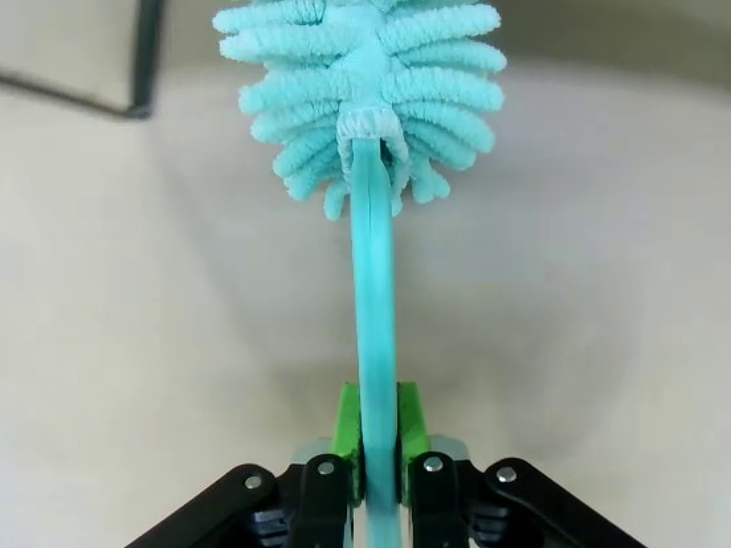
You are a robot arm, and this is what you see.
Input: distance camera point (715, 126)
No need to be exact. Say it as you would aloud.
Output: Fifteen centimetres.
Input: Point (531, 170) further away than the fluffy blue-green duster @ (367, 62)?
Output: Yes.
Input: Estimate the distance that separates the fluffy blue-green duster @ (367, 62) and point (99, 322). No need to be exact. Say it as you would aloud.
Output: Nineteen centimetres.
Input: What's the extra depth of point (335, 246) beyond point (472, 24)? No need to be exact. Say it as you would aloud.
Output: Eight centimetres.
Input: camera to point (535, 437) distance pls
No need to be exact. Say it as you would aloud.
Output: Nineteen centimetres.
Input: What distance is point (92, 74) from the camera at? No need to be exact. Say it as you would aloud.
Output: Twenty centimetres.
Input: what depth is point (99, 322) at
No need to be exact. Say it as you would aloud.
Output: Twenty-two centimetres.
